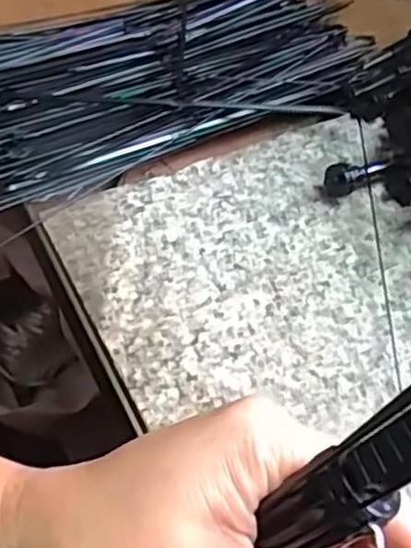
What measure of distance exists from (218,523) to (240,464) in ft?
0.05

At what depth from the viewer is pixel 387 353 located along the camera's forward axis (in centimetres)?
37.4

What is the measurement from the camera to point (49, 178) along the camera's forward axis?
0.41m

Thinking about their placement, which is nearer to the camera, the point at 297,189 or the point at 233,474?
the point at 233,474

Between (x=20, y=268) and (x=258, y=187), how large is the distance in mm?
389

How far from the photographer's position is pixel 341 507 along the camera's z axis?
17.1 centimetres

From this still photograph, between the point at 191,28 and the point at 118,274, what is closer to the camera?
the point at 118,274

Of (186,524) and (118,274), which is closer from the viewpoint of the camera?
(186,524)

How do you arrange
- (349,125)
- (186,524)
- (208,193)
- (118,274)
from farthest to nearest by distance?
(349,125), (208,193), (118,274), (186,524)

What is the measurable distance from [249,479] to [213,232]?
9.27 inches

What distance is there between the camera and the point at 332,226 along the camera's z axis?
420mm

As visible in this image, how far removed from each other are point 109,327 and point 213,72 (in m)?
0.20

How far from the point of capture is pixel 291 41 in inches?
19.03

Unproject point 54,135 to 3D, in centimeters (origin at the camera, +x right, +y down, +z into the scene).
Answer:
(-9.2, -8.4, 42.8)

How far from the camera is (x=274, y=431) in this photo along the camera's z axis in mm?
191

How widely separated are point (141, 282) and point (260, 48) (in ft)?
0.65

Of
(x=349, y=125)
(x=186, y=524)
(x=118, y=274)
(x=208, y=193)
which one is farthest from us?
(x=349, y=125)

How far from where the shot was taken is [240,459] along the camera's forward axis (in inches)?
7.27

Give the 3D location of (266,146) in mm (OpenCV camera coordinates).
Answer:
(39, -81, 452)

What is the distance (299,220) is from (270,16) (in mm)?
166

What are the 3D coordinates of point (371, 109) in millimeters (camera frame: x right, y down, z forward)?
(111, -110, 474)

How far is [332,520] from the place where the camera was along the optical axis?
0.566 ft

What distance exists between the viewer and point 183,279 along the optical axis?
386 mm
